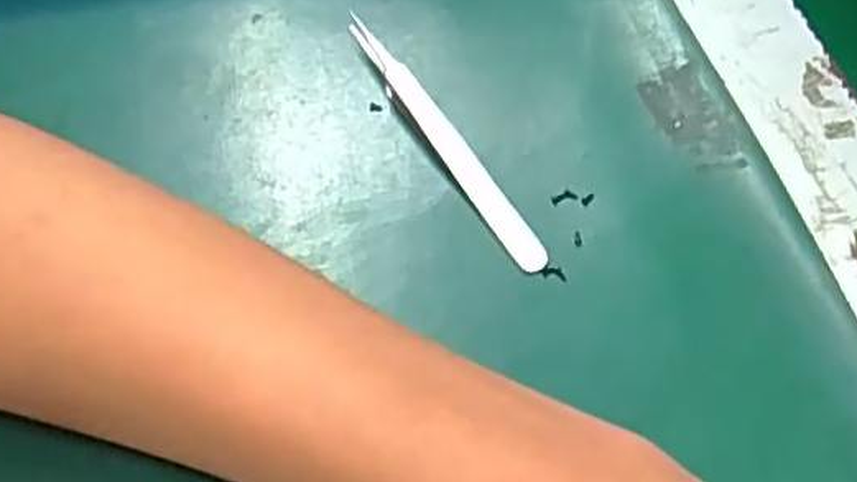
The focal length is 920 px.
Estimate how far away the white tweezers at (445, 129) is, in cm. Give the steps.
Edges: (351, 15), (543, 270)
Actual size across the line of sight ≈ 10.3 cm
Apparent size = √((543 - 351)² + (270 - 15)²) = 319 px
Depth = focal length · actual size / apparent size = 920 · 10.3 / 319 = 29.7 cm
